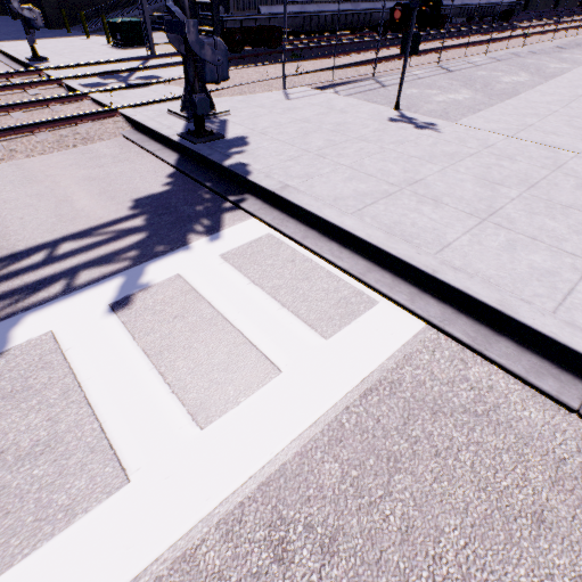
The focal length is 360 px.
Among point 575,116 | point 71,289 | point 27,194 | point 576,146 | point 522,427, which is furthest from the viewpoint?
point 575,116

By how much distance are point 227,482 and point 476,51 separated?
21.3m

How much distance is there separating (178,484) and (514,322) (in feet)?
10.5

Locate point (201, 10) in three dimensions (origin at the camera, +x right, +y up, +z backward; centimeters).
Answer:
(-372, 1154, -1449)

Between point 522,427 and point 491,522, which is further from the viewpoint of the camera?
point 522,427

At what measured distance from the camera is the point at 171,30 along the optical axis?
5970mm

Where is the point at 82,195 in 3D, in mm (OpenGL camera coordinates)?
(-3383, 1557, -5749)

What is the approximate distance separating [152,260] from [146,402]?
80.3 inches

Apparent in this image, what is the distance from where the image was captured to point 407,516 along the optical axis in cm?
244

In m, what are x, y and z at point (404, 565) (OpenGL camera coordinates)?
(0.67, -1.63, -2.25)

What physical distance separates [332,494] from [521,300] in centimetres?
261

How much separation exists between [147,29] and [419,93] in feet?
37.1

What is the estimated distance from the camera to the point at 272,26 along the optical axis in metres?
14.8

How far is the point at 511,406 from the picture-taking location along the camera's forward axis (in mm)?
3082

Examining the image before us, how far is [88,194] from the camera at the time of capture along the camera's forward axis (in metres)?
5.79

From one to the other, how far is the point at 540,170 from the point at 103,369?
712 centimetres

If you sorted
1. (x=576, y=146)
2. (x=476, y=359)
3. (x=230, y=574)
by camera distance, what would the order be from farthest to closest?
(x=576, y=146)
(x=476, y=359)
(x=230, y=574)

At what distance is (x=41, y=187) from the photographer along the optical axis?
594 cm

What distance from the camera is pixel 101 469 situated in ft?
8.49

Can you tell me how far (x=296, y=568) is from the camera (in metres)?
2.21

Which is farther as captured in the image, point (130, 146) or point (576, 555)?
point (130, 146)

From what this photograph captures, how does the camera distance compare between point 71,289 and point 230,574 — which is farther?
point 71,289

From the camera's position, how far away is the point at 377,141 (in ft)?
23.5
